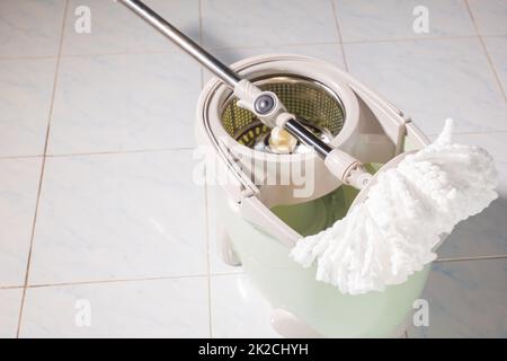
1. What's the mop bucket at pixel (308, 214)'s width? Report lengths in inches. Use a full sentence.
The mop bucket at pixel (308, 214) has a width of 12.5 inches.
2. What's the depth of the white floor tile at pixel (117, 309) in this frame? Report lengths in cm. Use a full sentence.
In this image, the depth of the white floor tile at pixel (117, 309) is roughly 171.0 centimeters.
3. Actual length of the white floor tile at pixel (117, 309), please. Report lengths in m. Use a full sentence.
Tip to tip, the white floor tile at pixel (117, 309) measures about 0.298 meters.
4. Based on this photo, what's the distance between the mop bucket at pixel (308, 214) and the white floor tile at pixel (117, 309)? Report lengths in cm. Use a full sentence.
The 3D distance between the mop bucket at pixel (308, 214) and the white floor tile at pixel (117, 309) comes to 34.8 centimeters.
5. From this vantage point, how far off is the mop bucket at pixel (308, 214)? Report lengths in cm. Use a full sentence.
Relative to the camera, the mop bucket at pixel (308, 214) sits at a depth of 163.4 centimeters.
